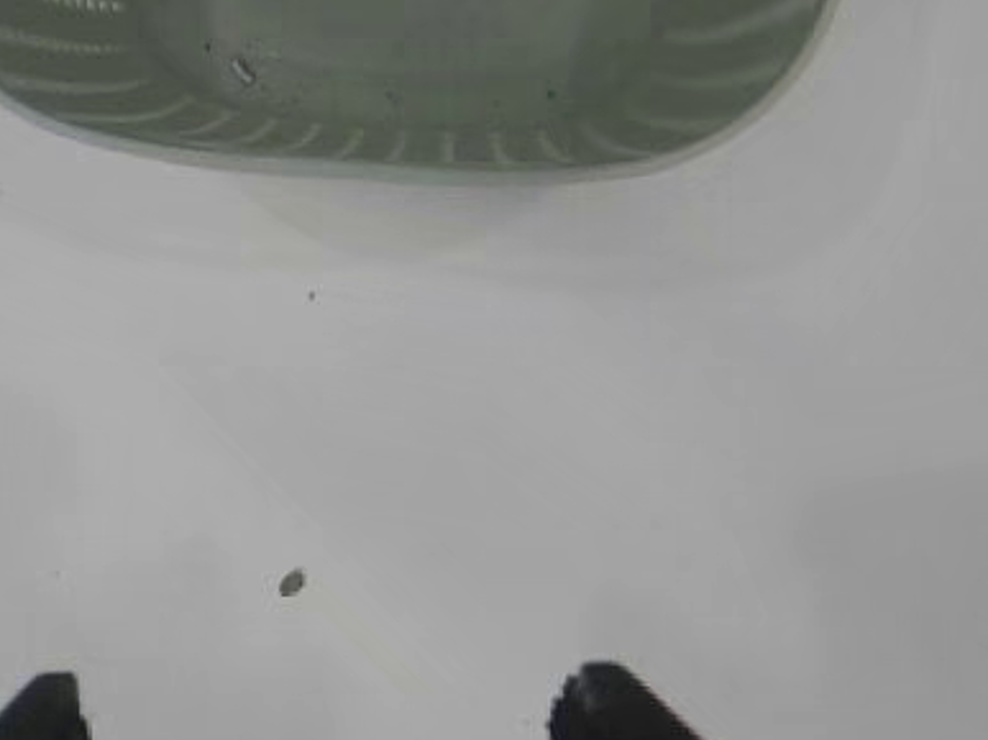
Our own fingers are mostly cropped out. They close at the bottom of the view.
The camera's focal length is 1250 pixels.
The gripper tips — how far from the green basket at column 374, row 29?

~8.1 inches.

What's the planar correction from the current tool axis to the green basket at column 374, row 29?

0.7 inches right, then 1.6 inches up.

